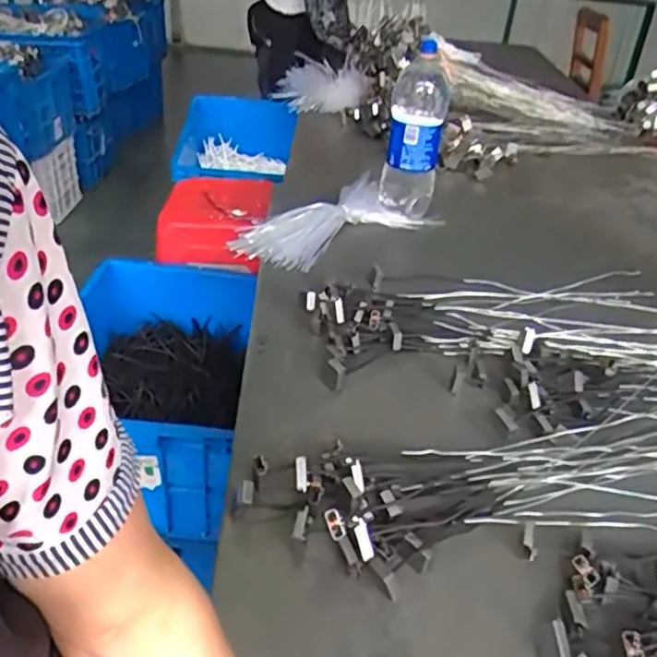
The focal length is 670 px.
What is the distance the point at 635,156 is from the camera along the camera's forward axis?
5.466ft

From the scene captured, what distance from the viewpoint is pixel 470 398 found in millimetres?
896

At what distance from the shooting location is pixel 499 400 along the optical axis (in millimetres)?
877

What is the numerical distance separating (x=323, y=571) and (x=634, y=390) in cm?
50.4

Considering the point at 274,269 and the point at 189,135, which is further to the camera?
the point at 189,135

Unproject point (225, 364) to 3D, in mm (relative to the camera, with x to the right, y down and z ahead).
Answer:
(-235, 83, 1519)

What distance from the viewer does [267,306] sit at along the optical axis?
3.325ft

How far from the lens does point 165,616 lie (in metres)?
0.357

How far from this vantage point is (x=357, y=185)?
54.47 inches

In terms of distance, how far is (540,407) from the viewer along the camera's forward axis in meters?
0.832

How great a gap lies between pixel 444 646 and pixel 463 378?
14.95 inches

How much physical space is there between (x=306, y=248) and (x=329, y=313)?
0.264 metres

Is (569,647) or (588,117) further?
(588,117)

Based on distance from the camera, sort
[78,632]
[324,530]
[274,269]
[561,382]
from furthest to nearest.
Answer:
1. [274,269]
2. [561,382]
3. [324,530]
4. [78,632]

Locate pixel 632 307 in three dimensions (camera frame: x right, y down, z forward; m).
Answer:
(0.521, -0.036, 1.140)

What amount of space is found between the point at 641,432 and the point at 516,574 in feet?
0.970

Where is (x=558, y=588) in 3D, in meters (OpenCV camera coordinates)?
(0.220, 0.249, 0.637)

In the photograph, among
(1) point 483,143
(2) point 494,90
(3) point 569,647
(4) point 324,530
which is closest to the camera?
(3) point 569,647

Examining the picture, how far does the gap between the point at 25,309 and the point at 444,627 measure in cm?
51.4

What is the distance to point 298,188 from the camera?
1.846 meters

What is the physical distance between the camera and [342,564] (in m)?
0.645

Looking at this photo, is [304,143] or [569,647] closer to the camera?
[569,647]

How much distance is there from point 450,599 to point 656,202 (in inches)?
53.64
